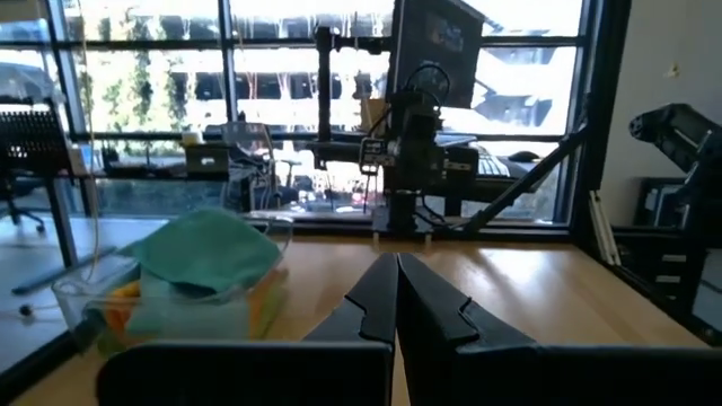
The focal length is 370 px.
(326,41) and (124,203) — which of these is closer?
(326,41)

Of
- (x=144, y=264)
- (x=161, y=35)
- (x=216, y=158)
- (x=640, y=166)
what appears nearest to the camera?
(x=144, y=264)

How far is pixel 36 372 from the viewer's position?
0.353m

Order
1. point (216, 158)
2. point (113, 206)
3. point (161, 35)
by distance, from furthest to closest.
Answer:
1. point (113, 206)
2. point (161, 35)
3. point (216, 158)

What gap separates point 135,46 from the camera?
276.1cm

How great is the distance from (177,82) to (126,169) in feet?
3.010

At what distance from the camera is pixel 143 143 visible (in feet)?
9.523

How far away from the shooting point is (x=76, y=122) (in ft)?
9.515

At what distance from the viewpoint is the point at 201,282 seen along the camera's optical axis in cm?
41.4

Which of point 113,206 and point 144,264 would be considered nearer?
point 144,264

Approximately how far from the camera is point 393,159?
0.580m

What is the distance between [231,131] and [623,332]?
2.512 m

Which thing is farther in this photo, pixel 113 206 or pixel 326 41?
pixel 113 206

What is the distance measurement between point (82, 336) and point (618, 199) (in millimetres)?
2980

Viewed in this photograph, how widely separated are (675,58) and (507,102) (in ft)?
3.302

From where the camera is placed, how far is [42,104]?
6.646 feet

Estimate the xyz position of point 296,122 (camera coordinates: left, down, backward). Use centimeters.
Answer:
(51.9, -64.6, -278.6)

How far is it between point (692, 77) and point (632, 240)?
7.687ft

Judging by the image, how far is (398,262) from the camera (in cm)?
9.4

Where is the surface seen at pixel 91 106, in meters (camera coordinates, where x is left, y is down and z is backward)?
(2.164, -0.799, -2.872)

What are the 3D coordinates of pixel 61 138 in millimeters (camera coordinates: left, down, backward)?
(1734, -395, -2068)

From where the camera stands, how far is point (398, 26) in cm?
109.4

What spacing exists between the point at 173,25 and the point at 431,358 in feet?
10.845
